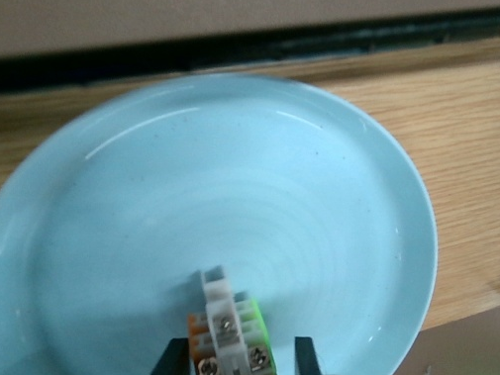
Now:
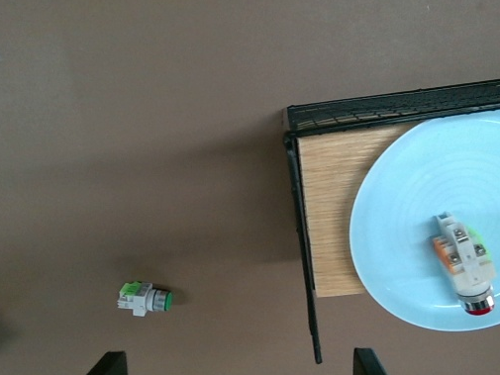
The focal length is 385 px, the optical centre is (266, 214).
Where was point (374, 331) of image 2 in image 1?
out of view
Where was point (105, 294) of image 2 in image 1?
out of view
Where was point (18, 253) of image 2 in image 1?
out of view
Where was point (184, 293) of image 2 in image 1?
out of view
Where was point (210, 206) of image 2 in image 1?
out of view
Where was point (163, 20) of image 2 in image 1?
out of view
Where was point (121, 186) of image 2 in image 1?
out of view
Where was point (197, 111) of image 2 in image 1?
out of view
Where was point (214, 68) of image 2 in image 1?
out of view
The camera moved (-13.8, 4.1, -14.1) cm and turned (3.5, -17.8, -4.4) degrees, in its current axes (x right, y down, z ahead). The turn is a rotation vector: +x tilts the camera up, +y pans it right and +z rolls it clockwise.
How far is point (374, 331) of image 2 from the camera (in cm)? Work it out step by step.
Same point in image 1: out of view, so can't triangulate
Estimated depth ≈ 53.9 cm
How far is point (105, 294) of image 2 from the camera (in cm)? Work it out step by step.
Same point in image 1: out of view, so can't triangulate
Estimated depth ≈ 53.8 cm
